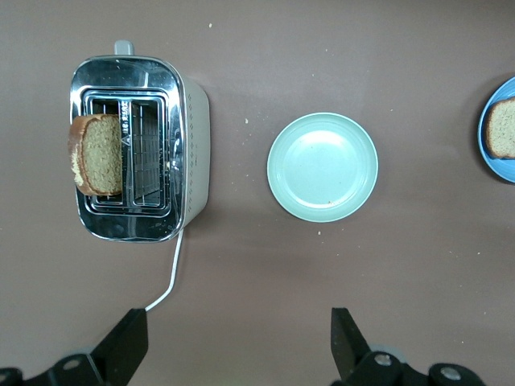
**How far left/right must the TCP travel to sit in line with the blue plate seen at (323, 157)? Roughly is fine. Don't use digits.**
Right: five inches

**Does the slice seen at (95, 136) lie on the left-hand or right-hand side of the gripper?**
Left

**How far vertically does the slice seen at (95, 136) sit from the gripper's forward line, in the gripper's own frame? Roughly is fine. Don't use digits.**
Up: five inches

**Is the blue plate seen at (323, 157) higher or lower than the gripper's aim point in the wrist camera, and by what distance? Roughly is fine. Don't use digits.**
Up: four inches

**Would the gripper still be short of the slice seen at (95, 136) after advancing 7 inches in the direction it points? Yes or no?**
Yes

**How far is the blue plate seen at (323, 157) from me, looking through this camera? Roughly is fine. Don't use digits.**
Twenty-three inches

